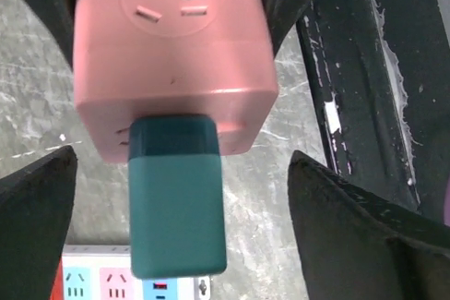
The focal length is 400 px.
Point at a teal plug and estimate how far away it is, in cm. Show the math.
Location: (175, 184)
Edge pixels: (170, 116), (179, 276)
Size in the image = √((179 − 170)² + (276 − 116)²) = 160 px
True size ≈ 4.4 cm
Depth = focal length × true size / size in the image = 400 × 4.4 / 160 = 11.0 cm
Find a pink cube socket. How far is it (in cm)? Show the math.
Location: (173, 45)
Edge pixels: (74, 53), (271, 47)
Size in the image = √((271 − 74)² + (53 − 47)²) = 197 px
True size ≈ 5.8 cm
Depth = focal length × true size / size in the image = 400 × 5.8 / 197 = 11.8 cm
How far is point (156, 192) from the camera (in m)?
0.108
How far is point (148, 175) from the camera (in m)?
0.110
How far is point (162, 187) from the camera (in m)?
0.109
